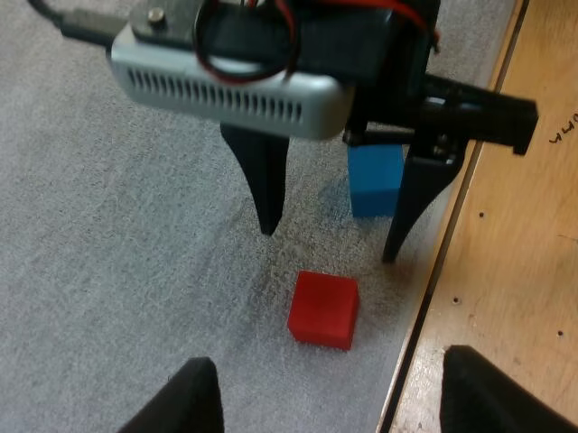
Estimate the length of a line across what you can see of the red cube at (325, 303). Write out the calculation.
Physical size ≈ 4.9 cm
Edges: (317, 344), (331, 274)
Size in the image = √((331 - 317)² + (344 - 274)²) = 71 px
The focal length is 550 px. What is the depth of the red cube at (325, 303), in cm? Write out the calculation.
Depth = focal length · physical size / size in the image = 550 · 4.9 / 71 = 38.0 cm
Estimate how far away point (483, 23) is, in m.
0.479
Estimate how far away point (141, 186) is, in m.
0.460
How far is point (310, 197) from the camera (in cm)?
43.3
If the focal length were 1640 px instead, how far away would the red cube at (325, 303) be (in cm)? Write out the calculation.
Depth = focal length · physical size / size in the image = 1640 · 4.9 / 71 = 113.2 cm
